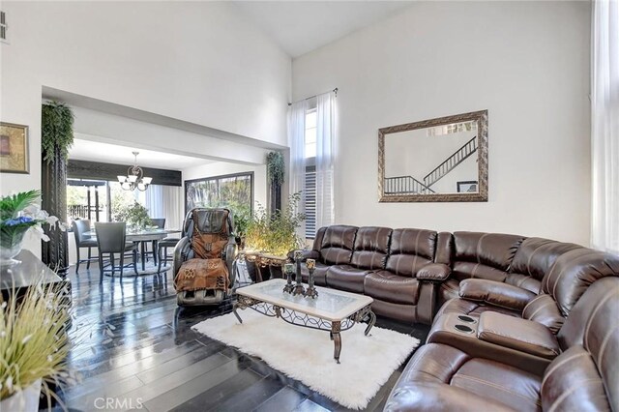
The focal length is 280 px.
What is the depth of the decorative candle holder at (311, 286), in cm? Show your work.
Edge pixels: (311, 258), (311, 298)
True span ≈ 38.0 cm
Apparent span = 298 − 258 = 40 px
Depth = focal length × true span ÷ apparent span = 280 × 38.0 ÷ 40 = 266.0 cm
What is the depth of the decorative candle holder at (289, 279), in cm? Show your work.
Edge pixels: (289, 262), (288, 293)
True span ≈ 31.0 cm
Apparent span = √((289 − 288)² + (293 − 262)²) = 31 px
Depth = focal length × true span ÷ apparent span = 280 × 31.0 ÷ 31 = 280.0 cm
